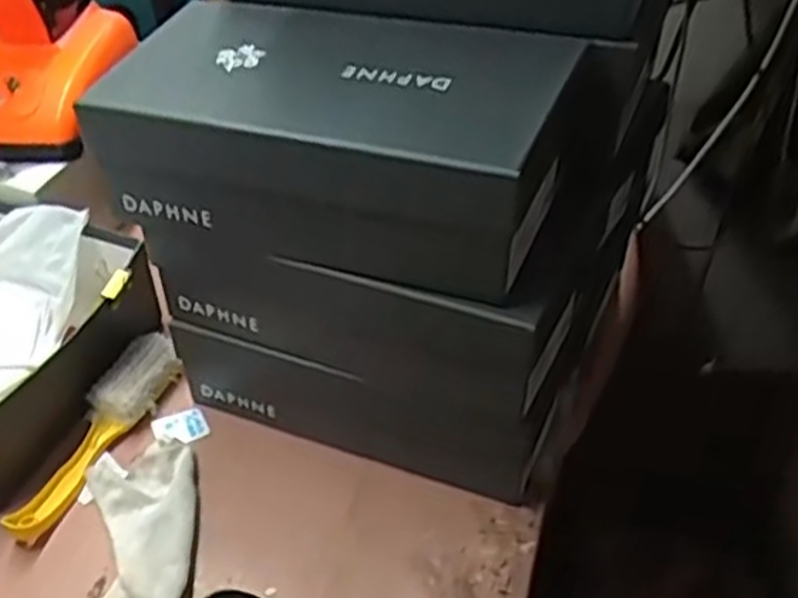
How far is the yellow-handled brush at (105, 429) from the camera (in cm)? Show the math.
Edge pixels: (171, 341), (9, 535)
Real span across the line of sight ≈ 21.3 cm
Span in pixels = √((171 − 9)² + (535 − 341)²) = 253 px
Focal length ≈ 900 px
Depth = focal length × real span ÷ span in pixels = 900 × 21.3 ÷ 253 = 75.8 cm
